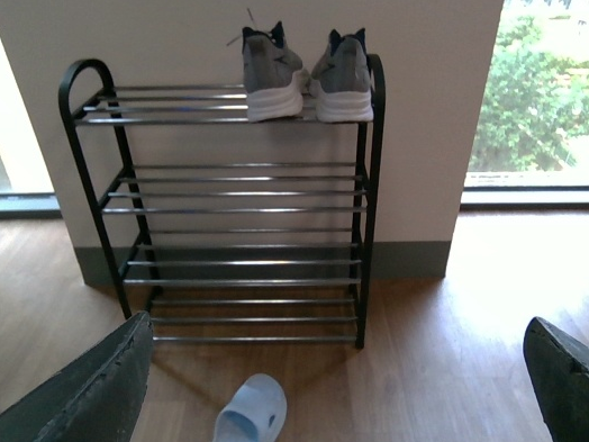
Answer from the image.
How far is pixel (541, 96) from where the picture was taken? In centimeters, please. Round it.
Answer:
126 centimeters
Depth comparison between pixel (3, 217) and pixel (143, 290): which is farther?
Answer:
pixel (3, 217)
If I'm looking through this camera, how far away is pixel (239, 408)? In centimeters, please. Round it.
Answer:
77 centimeters
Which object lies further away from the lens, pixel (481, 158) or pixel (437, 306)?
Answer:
pixel (481, 158)
